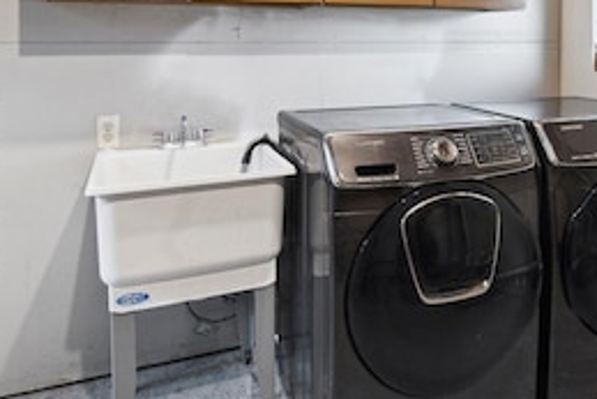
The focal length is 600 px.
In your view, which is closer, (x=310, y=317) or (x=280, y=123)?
(x=310, y=317)

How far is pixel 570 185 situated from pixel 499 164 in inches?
10.8

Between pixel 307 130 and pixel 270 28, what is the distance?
73 centimetres

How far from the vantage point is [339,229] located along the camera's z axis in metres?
1.65

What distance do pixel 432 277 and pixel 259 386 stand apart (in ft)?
2.35

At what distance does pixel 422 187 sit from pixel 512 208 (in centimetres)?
31

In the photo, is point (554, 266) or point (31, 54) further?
point (31, 54)

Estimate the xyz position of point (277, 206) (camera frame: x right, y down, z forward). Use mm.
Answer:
(-47, 8, 1924)

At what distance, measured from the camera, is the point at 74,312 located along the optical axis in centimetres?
246

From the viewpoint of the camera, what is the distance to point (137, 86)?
7.61 ft

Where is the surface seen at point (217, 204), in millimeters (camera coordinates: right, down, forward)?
(-217, -2, 1864)

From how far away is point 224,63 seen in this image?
7.79ft

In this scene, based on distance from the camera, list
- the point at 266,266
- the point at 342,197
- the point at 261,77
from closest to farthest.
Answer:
the point at 342,197
the point at 266,266
the point at 261,77

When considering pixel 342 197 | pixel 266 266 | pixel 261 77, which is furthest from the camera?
pixel 261 77

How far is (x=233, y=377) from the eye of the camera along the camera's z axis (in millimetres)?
2477

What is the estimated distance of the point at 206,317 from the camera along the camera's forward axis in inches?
102

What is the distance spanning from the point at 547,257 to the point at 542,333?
252mm

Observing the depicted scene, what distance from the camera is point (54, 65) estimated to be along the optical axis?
2248mm

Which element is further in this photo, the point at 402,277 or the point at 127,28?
the point at 127,28

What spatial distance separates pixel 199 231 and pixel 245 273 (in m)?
0.21

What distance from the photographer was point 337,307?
1.69m

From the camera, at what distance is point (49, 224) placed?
7.78 ft

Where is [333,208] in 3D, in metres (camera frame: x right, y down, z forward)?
(0.11, 0.02, 1.64)
